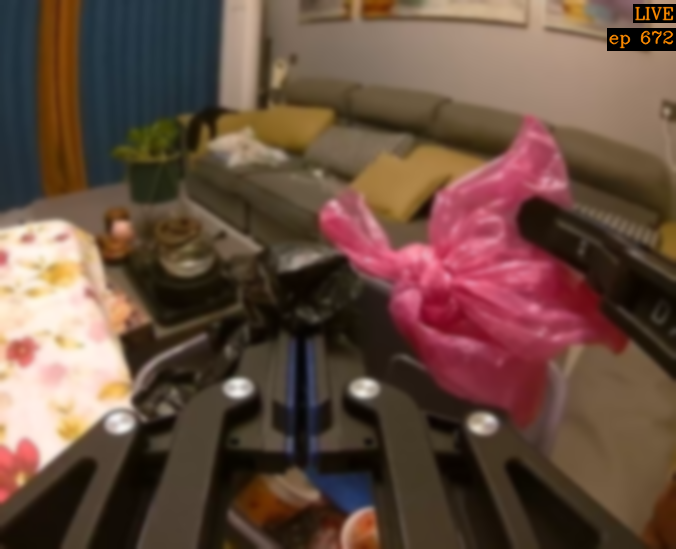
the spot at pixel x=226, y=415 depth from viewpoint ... 7 cm
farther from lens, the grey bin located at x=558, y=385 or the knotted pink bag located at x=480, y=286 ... the grey bin
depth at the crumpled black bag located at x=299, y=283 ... 11 cm
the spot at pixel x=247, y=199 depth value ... 191 cm
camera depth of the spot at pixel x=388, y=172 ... 167 cm
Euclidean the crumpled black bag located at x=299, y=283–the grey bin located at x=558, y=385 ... 23 cm
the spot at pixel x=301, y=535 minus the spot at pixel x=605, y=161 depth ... -102 cm
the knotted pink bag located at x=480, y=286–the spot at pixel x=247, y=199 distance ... 190 cm
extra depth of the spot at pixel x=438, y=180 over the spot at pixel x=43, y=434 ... 140 cm
